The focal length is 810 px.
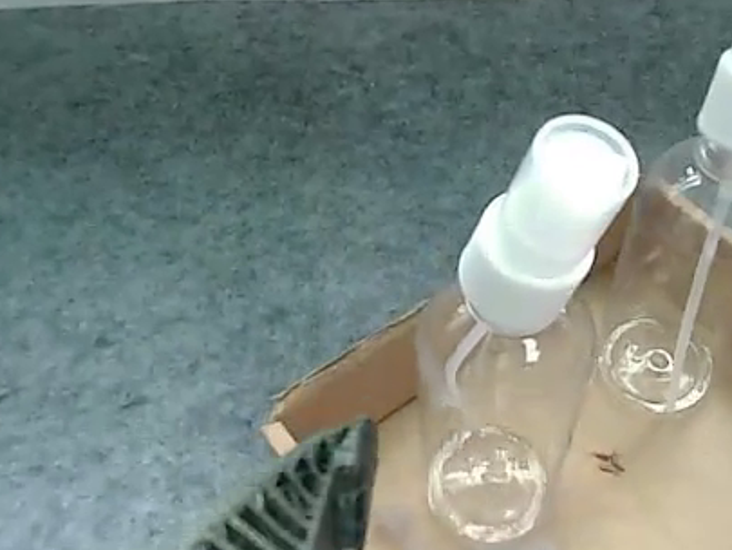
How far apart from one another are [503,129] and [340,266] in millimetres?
92

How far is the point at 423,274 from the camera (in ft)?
0.962

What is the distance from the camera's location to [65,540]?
0.249m

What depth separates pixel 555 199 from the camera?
0.124 metres

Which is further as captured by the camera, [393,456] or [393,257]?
[393,257]

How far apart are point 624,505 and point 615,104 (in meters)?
0.173

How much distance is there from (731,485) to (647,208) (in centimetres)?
9.5

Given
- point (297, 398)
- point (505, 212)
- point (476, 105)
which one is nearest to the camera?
point (505, 212)

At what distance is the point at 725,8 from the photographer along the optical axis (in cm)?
35.8

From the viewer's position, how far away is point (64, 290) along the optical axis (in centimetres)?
30.3

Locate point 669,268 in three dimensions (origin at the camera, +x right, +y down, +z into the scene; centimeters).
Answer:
(7.8, -0.2, 20.3)

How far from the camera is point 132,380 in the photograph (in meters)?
0.279

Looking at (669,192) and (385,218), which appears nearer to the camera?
(669,192)

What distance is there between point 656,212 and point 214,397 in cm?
15.3

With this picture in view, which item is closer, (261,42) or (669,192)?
(669,192)

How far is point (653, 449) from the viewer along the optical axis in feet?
0.802

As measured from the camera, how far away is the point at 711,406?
25.1 cm

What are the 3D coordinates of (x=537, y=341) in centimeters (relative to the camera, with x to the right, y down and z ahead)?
(3.3, 1.3, 15.6)

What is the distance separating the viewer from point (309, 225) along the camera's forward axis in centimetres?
31.0

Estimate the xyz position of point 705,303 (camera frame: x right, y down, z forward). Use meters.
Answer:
(0.088, 0.007, 0.204)

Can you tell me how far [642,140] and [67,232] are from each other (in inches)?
8.86

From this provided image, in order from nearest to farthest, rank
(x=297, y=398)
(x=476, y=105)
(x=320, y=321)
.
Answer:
(x=297, y=398) < (x=320, y=321) < (x=476, y=105)

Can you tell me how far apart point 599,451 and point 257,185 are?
0.539 feet
